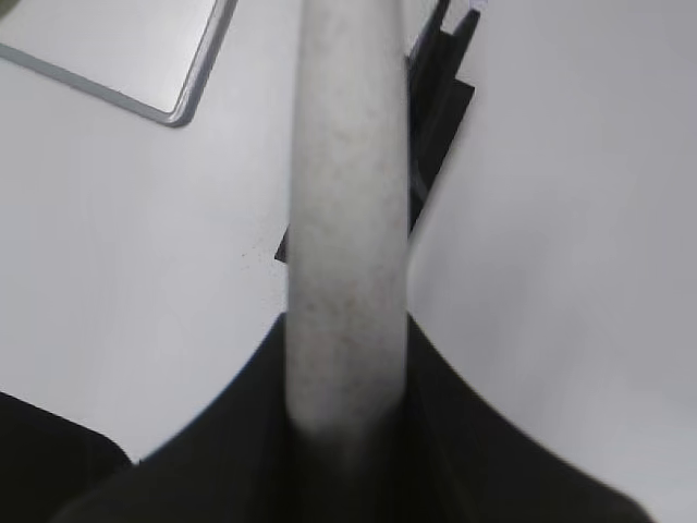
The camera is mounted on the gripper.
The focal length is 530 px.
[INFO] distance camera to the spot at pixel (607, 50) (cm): 35
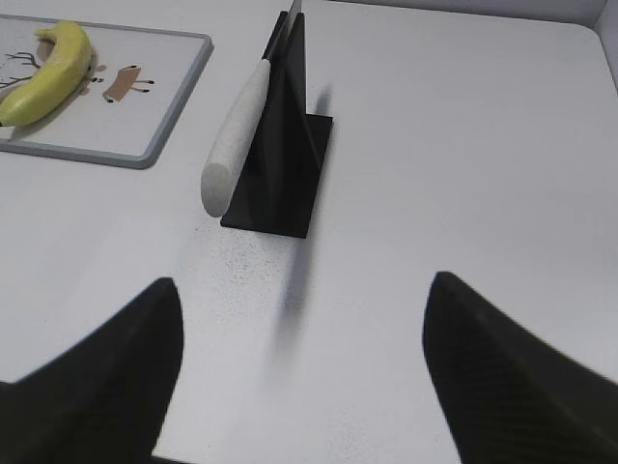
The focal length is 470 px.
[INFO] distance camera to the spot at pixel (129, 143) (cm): 48
